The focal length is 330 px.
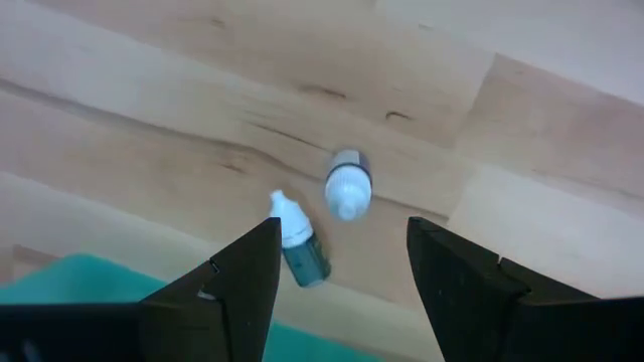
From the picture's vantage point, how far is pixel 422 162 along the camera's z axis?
151 millimetres

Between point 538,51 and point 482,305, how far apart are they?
0.377 ft

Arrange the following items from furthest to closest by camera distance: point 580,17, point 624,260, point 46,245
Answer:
point 46,245, point 624,260, point 580,17

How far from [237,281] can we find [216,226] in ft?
0.37

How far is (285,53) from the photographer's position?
14.1 centimetres

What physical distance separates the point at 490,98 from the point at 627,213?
8.6cm

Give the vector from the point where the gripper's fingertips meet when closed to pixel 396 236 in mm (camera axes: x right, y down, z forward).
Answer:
(28, 10, 54)

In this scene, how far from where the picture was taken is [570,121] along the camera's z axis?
0.14 meters

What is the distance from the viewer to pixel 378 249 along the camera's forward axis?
16.7 centimetres

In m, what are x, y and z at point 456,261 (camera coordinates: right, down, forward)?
(0.032, 0.020, 0.077)

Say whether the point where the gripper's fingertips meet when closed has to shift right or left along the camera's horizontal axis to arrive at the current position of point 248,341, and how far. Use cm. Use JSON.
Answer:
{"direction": "left", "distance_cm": 2.6}

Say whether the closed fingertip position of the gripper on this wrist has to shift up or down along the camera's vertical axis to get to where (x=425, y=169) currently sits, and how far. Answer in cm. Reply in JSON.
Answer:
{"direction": "up", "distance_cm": 2.3}

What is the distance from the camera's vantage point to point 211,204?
0.17 meters

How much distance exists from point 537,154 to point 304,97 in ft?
0.35

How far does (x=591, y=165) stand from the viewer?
144 millimetres

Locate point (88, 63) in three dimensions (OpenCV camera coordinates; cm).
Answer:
(-10.8, -5.4, 15.0)

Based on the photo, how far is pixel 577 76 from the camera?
13.3 cm

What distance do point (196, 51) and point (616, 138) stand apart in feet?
0.61

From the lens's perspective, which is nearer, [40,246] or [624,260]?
[624,260]

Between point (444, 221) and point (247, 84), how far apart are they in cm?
11.3

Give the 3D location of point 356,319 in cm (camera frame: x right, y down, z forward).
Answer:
(2.1, 7.8, 18.2)

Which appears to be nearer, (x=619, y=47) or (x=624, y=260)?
(x=619, y=47)

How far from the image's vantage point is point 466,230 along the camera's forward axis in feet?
0.52

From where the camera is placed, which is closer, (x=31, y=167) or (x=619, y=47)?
(x=619, y=47)

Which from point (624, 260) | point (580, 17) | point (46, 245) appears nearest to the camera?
point (580, 17)

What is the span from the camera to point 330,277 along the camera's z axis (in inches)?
6.88

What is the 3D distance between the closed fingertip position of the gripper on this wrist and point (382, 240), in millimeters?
61
